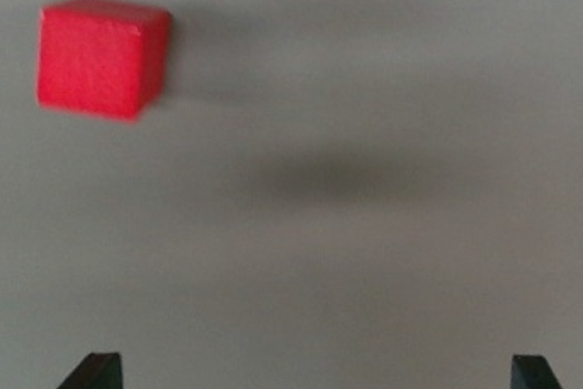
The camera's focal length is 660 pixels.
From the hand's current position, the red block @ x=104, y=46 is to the left.
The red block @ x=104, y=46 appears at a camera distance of 32.1 centimetres.
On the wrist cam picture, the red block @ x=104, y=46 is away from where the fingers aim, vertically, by 8.5 centimetres up.
